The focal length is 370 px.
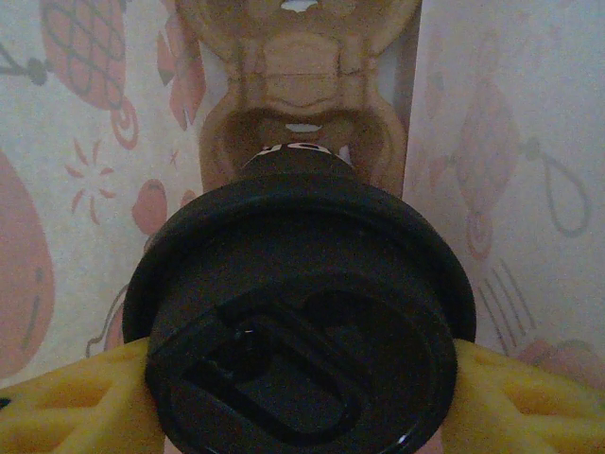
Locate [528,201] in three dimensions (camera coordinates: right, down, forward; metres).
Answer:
(0.056, -0.006, 0.090)

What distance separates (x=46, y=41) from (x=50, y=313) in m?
0.061

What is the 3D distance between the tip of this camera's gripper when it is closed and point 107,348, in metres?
0.057

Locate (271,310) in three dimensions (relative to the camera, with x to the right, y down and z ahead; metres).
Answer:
(-0.005, 0.015, 0.067)

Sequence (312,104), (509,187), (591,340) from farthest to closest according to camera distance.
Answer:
(312,104) > (509,187) > (591,340)

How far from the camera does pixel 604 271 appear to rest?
68mm

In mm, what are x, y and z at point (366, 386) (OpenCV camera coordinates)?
(13, 33, 76)

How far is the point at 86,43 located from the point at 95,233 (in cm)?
5.0

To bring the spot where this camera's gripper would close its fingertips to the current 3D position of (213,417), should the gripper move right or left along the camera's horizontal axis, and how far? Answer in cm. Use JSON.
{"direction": "left", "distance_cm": 2.0}

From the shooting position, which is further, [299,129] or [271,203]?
[299,129]

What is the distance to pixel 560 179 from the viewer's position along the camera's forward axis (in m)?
0.080

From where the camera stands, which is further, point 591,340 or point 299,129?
point 299,129

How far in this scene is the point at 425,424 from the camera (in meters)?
0.082

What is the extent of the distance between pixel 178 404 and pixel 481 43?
130 mm

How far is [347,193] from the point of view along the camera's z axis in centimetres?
7.6

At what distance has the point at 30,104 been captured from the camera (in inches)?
3.05

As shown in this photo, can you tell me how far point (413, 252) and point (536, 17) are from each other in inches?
2.56

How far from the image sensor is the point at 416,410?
0.265 feet

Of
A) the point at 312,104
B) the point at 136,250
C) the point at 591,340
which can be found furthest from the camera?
the point at 312,104

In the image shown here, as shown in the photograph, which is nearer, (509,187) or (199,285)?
(199,285)

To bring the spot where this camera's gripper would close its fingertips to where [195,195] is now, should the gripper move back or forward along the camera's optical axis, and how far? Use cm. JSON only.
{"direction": "forward", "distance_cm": 9.4}

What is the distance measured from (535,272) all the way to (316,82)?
13.5 cm

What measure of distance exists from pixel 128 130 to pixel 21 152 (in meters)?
0.048

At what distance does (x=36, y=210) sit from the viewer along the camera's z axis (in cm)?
8.0

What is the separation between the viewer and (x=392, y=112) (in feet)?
0.634

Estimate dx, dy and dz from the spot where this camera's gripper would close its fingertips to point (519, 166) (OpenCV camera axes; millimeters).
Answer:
(55, -49, 0)

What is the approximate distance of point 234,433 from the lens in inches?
3.10
